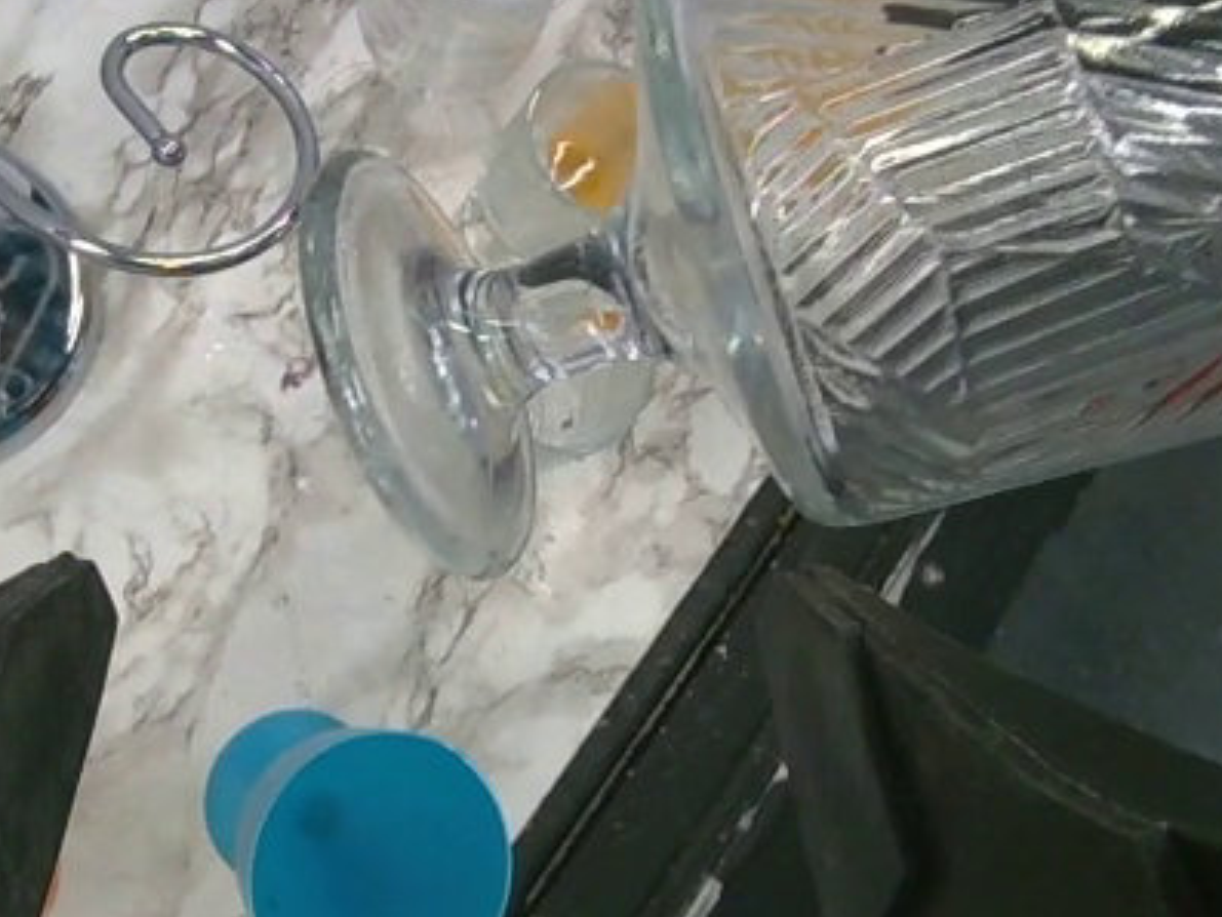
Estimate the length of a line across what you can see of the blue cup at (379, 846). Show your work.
Actual size ~ 8.2 cm
Endpoints: (247, 910), (494, 792)
Size in pixels = sqrt((494 - 247)**2 + (910 - 792)**2) = 274 px
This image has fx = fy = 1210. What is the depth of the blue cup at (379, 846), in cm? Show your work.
Distance from the camera = focal length * actual size / size in pixels = 1210 * 8.2 / 274 = 36.2 cm
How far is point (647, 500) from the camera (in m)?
0.586
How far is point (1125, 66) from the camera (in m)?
0.096
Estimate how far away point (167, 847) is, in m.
0.500
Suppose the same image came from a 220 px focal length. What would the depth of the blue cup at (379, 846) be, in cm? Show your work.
Distance from the camera = focal length * actual size / size in pixels = 220 * 8.2 / 274 = 6.6 cm
